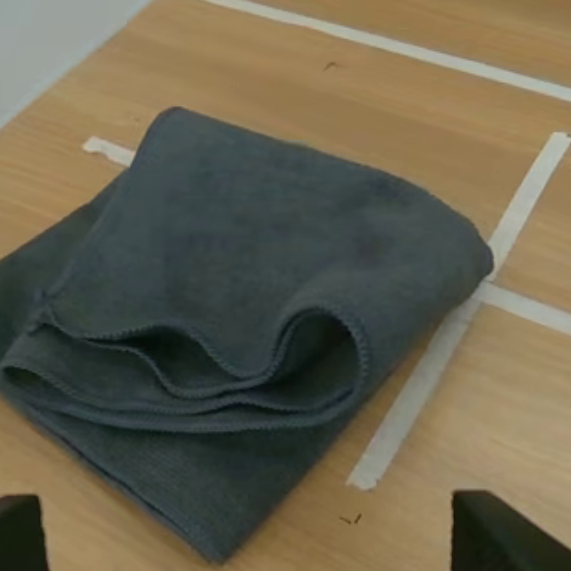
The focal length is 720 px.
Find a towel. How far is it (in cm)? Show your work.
Pixel: (217, 313)
Opposite edges: (71, 450), (339, 159)
Size in the image = sqrt((339 - 71)**2 + (450 - 159)**2) = 396 px
Actual size ~ 18.4 cm
Distance = focal length * actual size / size in the image = 720 * 18.4 / 396 = 33.5 cm
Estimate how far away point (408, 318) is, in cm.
28.0
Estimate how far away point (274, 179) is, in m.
0.357
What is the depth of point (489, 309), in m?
0.340
